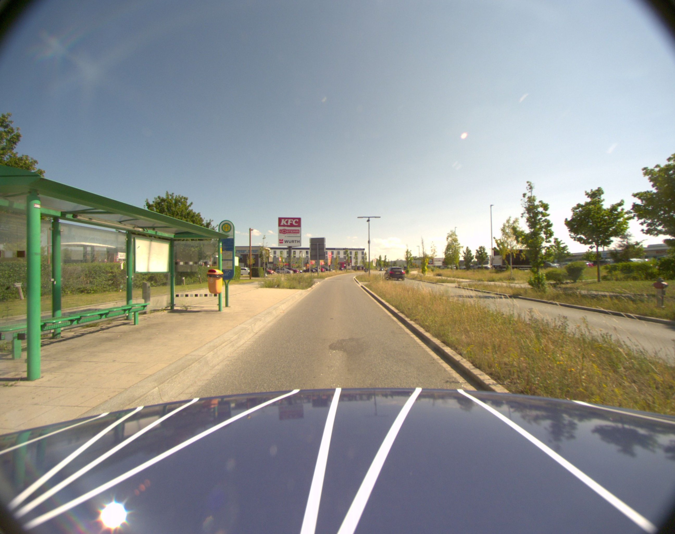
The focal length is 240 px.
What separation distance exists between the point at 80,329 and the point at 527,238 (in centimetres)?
1726

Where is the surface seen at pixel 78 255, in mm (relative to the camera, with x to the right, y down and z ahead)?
(-5225, -283, 4760)

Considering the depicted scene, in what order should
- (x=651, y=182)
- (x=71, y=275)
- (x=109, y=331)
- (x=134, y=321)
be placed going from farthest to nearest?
(x=651, y=182)
(x=71, y=275)
(x=134, y=321)
(x=109, y=331)

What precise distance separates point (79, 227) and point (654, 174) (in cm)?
2260

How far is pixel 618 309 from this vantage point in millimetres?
8661

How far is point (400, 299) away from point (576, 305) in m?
6.91

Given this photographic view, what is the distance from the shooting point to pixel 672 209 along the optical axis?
11250 mm

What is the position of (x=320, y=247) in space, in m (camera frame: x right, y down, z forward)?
(-2.91, -3.57, 37.41)

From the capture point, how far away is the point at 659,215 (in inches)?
465

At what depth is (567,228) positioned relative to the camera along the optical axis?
1750 cm

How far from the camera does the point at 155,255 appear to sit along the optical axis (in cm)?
676

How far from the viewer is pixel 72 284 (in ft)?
33.5

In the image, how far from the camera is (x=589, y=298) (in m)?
10.2

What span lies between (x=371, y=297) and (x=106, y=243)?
402 inches

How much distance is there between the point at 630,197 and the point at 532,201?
20.2ft

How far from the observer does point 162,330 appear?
562 cm

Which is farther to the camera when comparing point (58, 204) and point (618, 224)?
point (618, 224)

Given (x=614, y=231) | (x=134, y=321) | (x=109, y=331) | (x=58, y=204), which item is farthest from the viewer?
(x=614, y=231)

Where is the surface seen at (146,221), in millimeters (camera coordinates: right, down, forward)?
(-3475, -864, 4286)

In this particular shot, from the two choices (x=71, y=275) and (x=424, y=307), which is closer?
(x=424, y=307)

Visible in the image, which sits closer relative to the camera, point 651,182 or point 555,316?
point 555,316

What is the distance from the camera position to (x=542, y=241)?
1266cm

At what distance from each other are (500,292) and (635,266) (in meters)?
10.7
